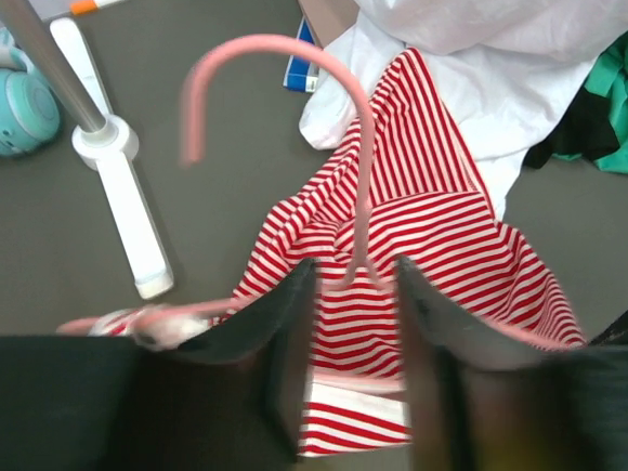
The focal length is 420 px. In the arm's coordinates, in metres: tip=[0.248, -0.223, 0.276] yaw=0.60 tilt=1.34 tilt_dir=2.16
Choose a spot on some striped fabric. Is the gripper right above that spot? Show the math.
Striped fabric: pixel (431, 217)
Where the gripper would land: (347, 356)
Offset right in the picture ≈ 0.072 m
Offset up in the picture ≈ 0.116 m
Picture right, in the arm's axes = (cos(yaw), sin(yaw)) = (cos(0.60), sin(0.60)) = (0.825, 0.565)
Picture up, in the arm's axes = (-sin(yaw), cos(yaw)) = (-0.565, 0.825)
Move = offset right × picture right + offset up × picture up = 0.072 × (0.825, 0.565) + 0.116 × (-0.565, 0.825) = (-0.006, 0.136) m
New position = tip + move = (0.248, -0.223) + (-0.006, 0.136) = (0.242, -0.087) m
Distance to move = √((-0.006)² + 0.136²) = 0.136 m
Lined up (within 0.02 m)? 0.136 ≥ 0.02, so no
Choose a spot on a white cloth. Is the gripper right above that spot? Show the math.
White cloth: pixel (511, 29)
Where the gripper would land: (347, 356)
Offset right in the picture ≈ 0.139 m
Offset up in the picture ≈ 0.259 m
Picture right, in the arm's axes = (cos(yaw), sin(yaw)) = (cos(0.60), sin(0.60)) = (0.825, 0.565)
Picture up, in the arm's axes = (-sin(yaw), cos(yaw)) = (-0.565, 0.825)
Move = offset right × picture right + offset up × picture up = 0.139 × (0.825, 0.565) + 0.259 × (-0.565, 0.825) = (-0.032, 0.292) m
New position = tip + move = (0.248, -0.223) + (-0.032, 0.292) = (0.216, 0.069) m
Distance to move = √((-0.032)² + 0.292²) = 0.294 m
Lined up (within 0.02 m)? 0.294 ≥ 0.02, so no
